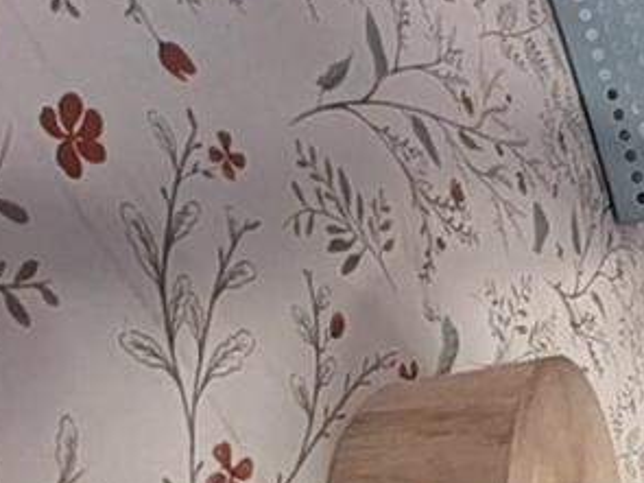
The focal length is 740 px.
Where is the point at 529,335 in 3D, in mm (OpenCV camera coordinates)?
(89, 42, 313)

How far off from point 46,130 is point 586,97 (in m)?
0.43

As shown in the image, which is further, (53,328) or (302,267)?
(302,267)

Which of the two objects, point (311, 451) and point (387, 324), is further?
point (387, 324)

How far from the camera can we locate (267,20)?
0.681 ft

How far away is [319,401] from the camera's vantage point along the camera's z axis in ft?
0.62

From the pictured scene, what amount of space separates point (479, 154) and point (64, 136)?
210 millimetres

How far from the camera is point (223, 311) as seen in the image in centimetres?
16.9

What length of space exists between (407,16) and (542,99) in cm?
15.6

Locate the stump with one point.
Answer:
(418, 453)

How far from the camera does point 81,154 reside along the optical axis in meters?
0.14

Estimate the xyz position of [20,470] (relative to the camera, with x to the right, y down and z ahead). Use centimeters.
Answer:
(-5.2, 4.1, 11.9)

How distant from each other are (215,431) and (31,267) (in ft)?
0.18

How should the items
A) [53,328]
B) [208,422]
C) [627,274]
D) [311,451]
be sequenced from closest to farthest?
[53,328]
[208,422]
[311,451]
[627,274]

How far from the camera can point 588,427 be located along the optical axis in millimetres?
203

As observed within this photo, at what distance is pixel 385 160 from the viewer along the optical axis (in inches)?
9.67

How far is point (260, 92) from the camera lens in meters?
0.20

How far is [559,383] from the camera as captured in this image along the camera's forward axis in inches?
7.51
